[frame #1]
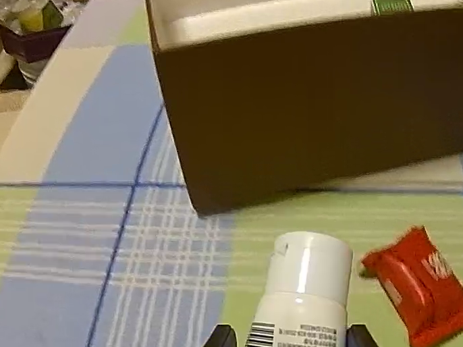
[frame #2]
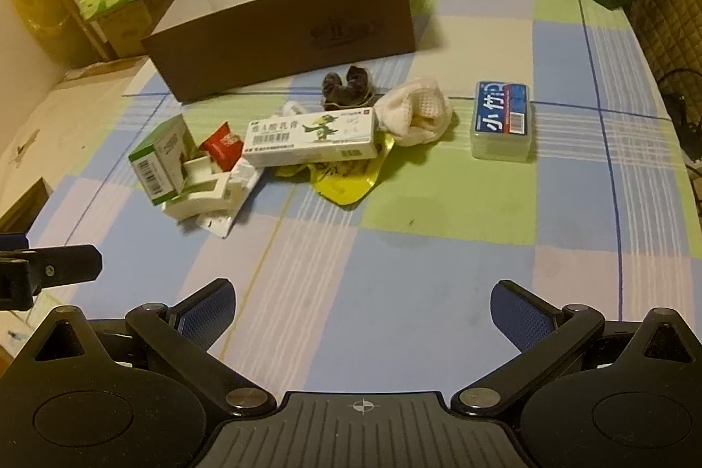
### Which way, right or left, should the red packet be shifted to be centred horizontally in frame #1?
left

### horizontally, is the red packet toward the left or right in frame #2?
left

